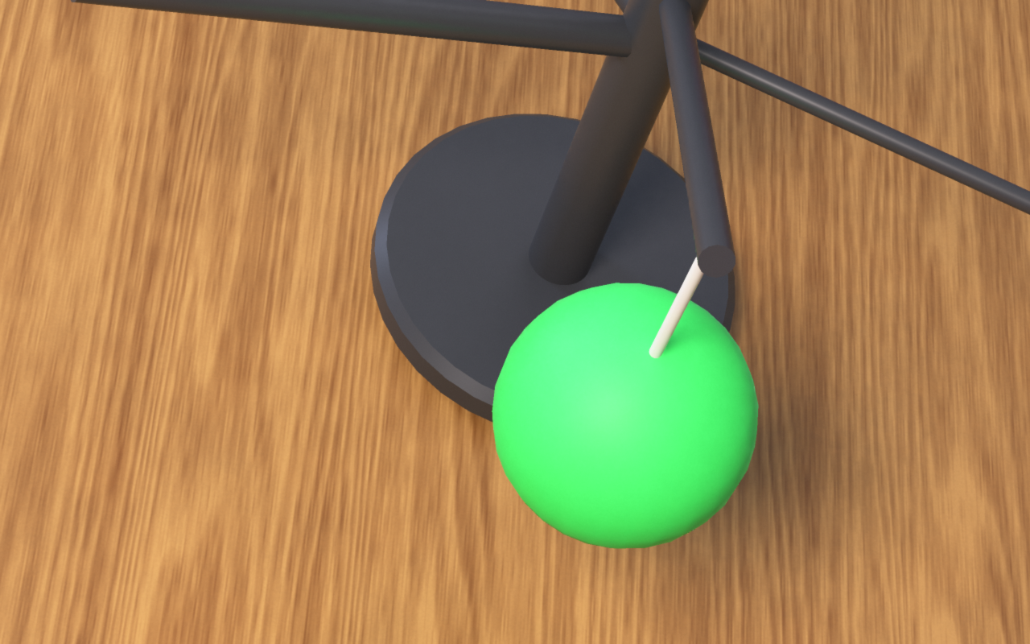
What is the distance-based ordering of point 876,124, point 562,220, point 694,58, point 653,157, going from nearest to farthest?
point 694,58, point 876,124, point 562,220, point 653,157

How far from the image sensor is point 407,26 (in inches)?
23.62

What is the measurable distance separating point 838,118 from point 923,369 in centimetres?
14.2

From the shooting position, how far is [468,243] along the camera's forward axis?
71.9 centimetres

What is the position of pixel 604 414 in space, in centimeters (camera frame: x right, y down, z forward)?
(2.0, 2.1, 55.1)

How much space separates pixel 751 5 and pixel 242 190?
19.0 cm

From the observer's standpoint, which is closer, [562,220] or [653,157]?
[562,220]

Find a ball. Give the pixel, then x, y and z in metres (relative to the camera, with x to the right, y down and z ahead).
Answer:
[624, 417], at (0.025, 0.021, 0.550)

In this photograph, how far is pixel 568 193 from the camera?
0.685 metres

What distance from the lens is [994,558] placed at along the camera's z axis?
71.8 cm

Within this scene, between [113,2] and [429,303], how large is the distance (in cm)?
16.9

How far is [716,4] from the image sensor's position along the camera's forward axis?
31.81 inches

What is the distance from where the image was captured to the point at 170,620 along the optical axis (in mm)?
652

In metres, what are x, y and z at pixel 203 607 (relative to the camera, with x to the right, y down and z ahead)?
(-0.083, 0.076, 0.656)

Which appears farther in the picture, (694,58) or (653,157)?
(653,157)

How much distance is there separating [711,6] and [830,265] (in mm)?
102

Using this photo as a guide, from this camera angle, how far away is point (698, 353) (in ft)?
1.834

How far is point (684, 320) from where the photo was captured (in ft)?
1.850
